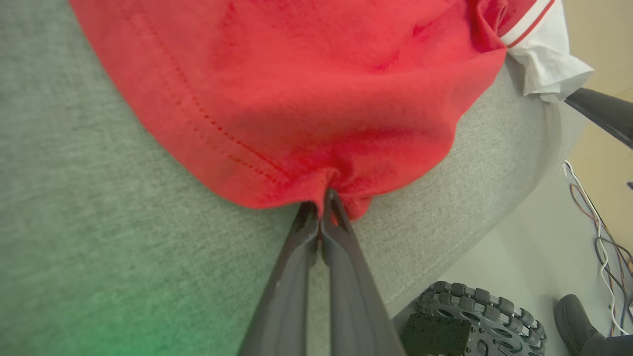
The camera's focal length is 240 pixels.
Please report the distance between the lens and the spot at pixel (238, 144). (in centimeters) 8.6 centimetres
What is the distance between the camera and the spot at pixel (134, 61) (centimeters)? 7.2 centimetres
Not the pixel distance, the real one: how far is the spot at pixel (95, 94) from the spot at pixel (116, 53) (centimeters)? 1.4 centimetres
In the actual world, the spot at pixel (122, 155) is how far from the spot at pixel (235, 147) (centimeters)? 3.4 centimetres
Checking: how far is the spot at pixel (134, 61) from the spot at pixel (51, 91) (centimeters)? 2.4 centimetres
